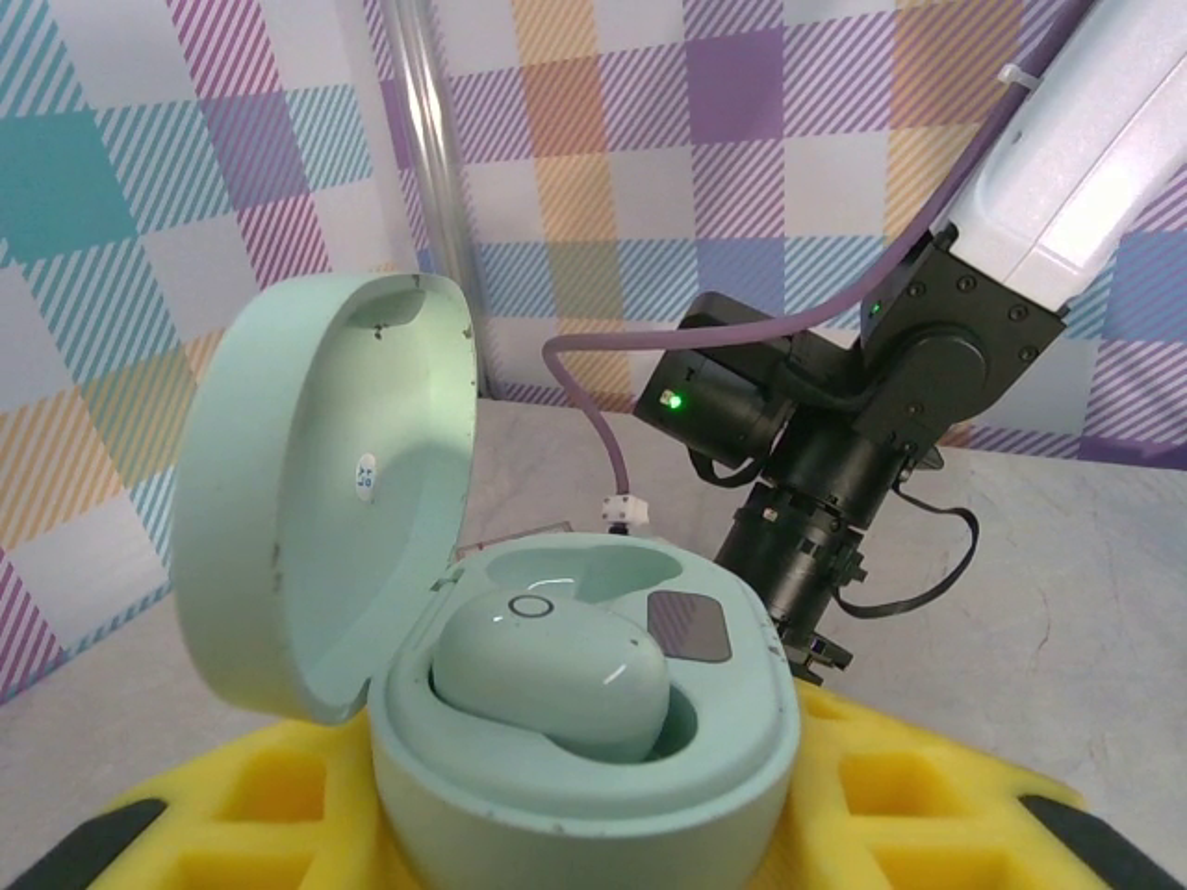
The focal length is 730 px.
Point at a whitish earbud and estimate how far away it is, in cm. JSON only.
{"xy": [562, 668], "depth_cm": 6.8}
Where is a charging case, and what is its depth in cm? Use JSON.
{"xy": [340, 579], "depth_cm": 8.5}
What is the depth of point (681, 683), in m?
0.07
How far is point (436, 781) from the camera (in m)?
0.06
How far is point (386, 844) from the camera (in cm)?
6.8
